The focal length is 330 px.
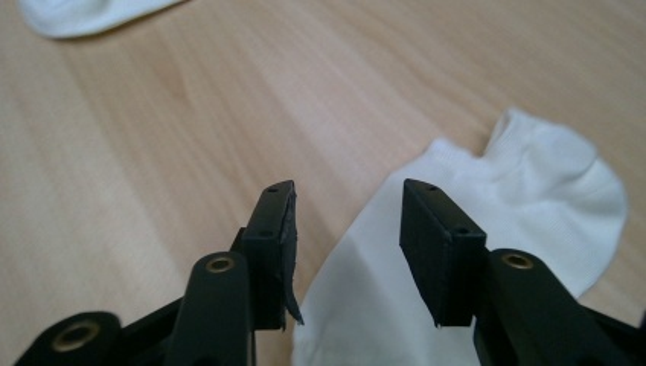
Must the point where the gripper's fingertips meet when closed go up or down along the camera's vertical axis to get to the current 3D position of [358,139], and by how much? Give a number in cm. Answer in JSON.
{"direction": "up", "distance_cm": 2.7}

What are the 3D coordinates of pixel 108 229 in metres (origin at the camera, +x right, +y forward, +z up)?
(-0.086, 0.133, -0.019)

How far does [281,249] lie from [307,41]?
0.143 metres

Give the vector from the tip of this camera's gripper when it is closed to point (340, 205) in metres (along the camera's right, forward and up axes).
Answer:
(-0.001, 0.030, -0.003)

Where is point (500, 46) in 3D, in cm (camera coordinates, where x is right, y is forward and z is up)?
(10.2, 18.8, 7.8)

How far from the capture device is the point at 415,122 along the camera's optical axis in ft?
0.533

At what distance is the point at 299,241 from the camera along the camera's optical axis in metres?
0.135

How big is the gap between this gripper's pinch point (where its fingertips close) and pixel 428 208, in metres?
0.036

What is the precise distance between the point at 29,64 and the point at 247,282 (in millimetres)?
186

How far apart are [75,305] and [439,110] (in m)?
0.177

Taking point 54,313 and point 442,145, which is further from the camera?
point 442,145

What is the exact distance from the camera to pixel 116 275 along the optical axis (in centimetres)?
12.6

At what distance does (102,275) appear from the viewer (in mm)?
126

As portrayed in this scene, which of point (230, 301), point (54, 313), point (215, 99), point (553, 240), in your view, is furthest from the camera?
point (215, 99)

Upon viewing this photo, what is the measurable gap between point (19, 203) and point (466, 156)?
195mm

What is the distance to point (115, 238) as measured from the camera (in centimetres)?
13.2

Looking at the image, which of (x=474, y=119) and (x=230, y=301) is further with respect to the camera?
(x=474, y=119)

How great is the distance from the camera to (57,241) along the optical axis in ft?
0.427

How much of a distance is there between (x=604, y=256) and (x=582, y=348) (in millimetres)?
124

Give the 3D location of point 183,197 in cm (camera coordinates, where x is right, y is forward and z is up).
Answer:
(-5.9, 14.0, -0.6)

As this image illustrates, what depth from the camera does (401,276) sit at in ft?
0.432

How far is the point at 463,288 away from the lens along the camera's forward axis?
7.1cm

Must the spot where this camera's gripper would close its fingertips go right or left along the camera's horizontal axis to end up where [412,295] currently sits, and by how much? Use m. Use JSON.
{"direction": "right", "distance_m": 0.026}

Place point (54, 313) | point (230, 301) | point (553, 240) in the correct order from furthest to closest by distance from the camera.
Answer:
point (553, 240), point (54, 313), point (230, 301)

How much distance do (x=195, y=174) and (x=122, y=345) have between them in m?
0.098

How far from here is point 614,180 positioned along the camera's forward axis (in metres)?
0.155

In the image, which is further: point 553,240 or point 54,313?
point 553,240
